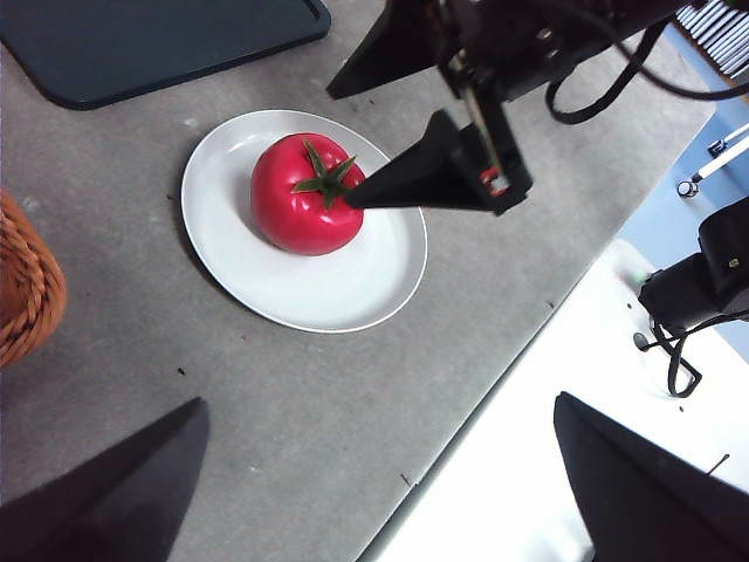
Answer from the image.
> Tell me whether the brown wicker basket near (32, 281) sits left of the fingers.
yes
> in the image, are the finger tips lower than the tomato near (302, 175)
yes
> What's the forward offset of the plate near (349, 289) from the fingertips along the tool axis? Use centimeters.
about 26.4 centimeters
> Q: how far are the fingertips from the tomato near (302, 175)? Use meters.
about 0.257 meters
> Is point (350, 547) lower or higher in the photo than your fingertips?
lower
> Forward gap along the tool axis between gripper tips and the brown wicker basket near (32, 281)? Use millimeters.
about 127 millimeters
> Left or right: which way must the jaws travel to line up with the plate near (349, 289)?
left
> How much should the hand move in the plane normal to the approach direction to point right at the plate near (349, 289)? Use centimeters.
2.7 centimeters left / 7.4 centimeters down
